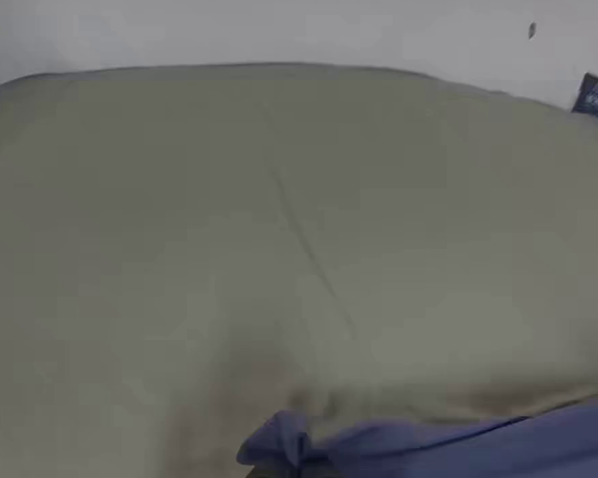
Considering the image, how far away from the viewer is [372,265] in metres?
0.328

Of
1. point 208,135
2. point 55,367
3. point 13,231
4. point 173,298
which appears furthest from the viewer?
point 208,135

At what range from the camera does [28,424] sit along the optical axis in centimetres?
19.8

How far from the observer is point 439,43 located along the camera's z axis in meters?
0.858

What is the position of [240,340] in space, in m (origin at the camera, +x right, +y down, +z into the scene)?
(-0.042, 0.071, 0.262)

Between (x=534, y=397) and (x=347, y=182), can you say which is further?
(x=347, y=182)

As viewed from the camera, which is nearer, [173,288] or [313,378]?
[313,378]

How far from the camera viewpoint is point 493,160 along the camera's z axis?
52.5 centimetres

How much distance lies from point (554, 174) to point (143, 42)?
93.9 cm

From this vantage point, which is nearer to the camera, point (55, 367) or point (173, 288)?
point (55, 367)

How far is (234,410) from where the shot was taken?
0.222 metres

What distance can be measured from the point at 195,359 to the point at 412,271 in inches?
7.70

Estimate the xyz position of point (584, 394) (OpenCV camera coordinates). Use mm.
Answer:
(234, 116, 237)

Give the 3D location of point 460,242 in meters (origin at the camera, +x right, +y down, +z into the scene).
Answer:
(0.161, 0.000, 0.363)

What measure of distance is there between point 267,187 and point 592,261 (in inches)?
15.17

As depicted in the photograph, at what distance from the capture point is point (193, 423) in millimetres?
214

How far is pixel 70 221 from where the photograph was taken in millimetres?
355

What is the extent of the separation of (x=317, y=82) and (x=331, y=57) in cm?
21.0

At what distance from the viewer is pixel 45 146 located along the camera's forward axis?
1.608 ft

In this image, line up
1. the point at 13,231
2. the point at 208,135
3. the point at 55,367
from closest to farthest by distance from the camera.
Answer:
the point at 55,367, the point at 13,231, the point at 208,135

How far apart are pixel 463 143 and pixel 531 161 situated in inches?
4.73

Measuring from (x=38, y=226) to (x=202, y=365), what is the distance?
256 mm

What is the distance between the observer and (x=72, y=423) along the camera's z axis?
0.668 ft
